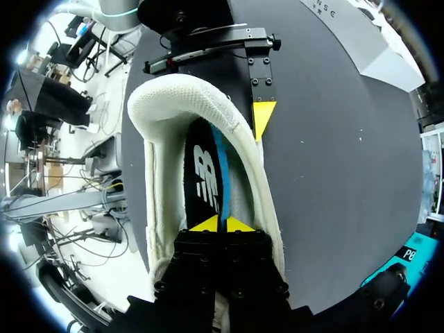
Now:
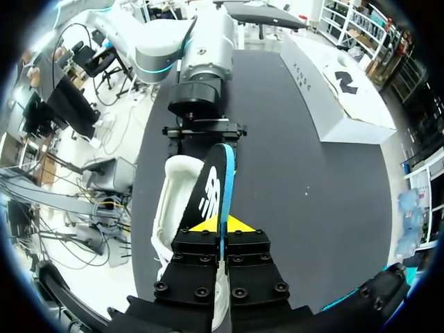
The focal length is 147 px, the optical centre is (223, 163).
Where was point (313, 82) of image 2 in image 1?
[338, 7]
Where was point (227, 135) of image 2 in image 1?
[251, 45]
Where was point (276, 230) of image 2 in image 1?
[333, 194]
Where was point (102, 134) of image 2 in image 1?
[98, 117]
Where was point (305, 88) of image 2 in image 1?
[328, 15]
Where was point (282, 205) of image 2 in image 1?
[338, 155]
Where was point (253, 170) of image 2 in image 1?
[293, 105]
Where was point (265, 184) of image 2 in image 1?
[313, 125]
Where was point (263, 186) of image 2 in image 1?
[311, 128]
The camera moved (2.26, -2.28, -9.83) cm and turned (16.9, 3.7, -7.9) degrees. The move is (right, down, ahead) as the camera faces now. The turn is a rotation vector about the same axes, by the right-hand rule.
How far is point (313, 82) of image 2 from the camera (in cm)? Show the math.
Same point in image 1: (338, 7)
Lens distortion: too large to triangulate
Depth by eye ≈ 26.0 cm
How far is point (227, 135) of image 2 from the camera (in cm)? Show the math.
Same point in image 1: (251, 45)
Lens distortion: too large to triangulate
Depth by eye ≈ 21.9 cm
